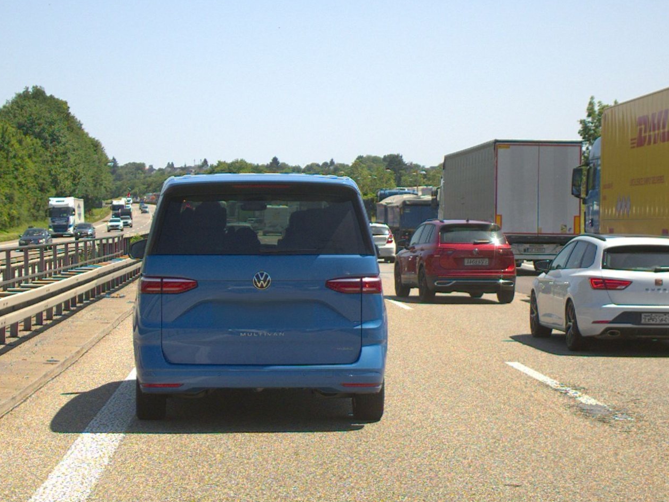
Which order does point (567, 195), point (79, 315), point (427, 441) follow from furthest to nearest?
point (567, 195)
point (79, 315)
point (427, 441)

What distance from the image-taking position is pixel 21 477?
10.7 m

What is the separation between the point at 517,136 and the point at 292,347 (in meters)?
41.3

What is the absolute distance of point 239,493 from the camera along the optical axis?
1011 centimetres

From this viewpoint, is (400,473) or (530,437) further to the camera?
(530,437)

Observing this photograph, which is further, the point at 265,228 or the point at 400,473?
the point at 265,228

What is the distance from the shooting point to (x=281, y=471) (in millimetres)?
11090

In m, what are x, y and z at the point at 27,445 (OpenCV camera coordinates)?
(-2.06, 1.30, 12.22)

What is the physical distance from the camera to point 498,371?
1867 centimetres

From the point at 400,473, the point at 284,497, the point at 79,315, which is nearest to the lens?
the point at 284,497

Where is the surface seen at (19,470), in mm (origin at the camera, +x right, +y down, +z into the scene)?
(-1908, 1324, 11028)

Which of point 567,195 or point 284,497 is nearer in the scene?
point 284,497

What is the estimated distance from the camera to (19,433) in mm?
12879

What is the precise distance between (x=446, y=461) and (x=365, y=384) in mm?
1412

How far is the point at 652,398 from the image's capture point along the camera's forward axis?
1599 centimetres

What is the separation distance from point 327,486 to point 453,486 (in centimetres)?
72

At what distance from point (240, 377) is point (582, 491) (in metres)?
3.15

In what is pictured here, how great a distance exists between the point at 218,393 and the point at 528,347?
10027 mm

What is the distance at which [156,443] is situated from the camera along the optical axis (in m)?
12.4

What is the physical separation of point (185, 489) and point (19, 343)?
1105 centimetres

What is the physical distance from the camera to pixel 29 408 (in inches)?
576

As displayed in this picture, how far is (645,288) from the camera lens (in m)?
21.2

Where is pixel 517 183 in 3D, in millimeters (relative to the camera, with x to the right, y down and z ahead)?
(5326, -1964, 53402)
